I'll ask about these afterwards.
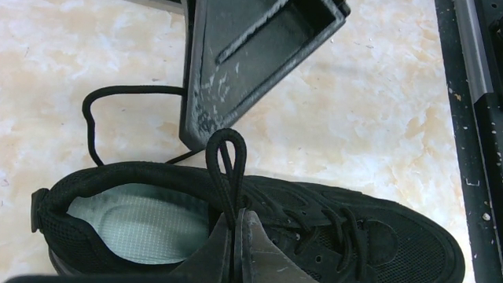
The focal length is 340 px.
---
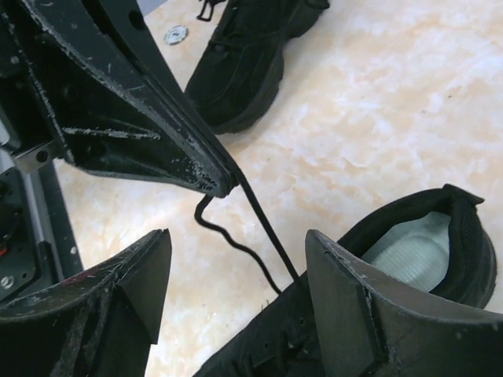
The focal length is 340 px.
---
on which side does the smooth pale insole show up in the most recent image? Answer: Right
